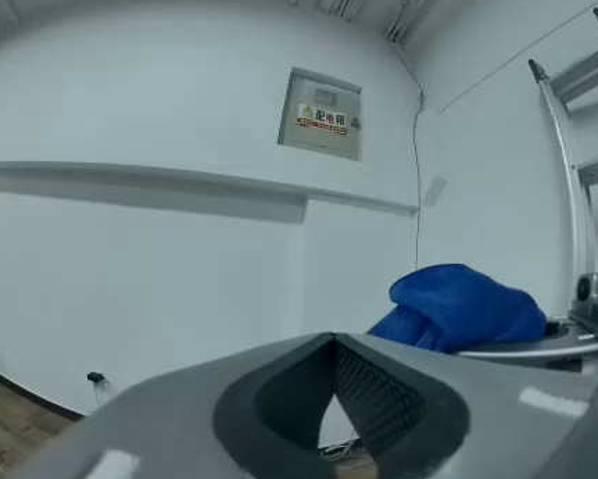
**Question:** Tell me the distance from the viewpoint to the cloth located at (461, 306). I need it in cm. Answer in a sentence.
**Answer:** Relative to the camera, the cloth located at (461, 306) sits at a depth of 11.5 cm.

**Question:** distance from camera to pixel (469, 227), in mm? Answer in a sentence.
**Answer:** Pixel (469, 227) lies at roughly 884 mm from the camera.

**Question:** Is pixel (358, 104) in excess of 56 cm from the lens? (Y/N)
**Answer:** Y

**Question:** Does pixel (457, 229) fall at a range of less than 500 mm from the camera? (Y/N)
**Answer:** N

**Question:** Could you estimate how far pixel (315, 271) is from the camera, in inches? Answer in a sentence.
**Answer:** Pixel (315, 271) appears at a camera distance of 40.2 in.

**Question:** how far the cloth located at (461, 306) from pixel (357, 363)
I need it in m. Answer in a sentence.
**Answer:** The real-world distance between the cloth located at (461, 306) and pixel (357, 363) is approximately 0.090 m.

